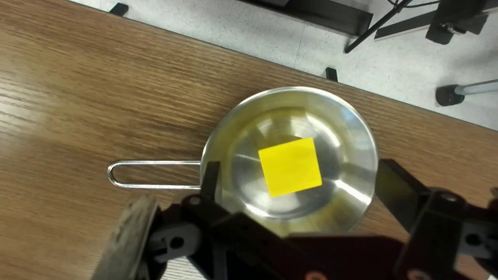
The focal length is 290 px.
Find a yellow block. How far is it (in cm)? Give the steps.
Pixel: (289, 160)
Endpoints: (264, 174), (317, 160)
Apparent size = sqrt((317 - 264)**2 + (174 - 160)**2) = 55 px
Real size ~ 4.0 cm
Depth = focal length * real size / apparent size = 290 * 4.0 / 55 = 21.1 cm
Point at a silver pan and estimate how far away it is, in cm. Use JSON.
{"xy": [284, 115], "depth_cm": 22.2}
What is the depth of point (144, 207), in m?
0.107
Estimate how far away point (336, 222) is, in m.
0.232
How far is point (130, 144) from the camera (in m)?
0.228
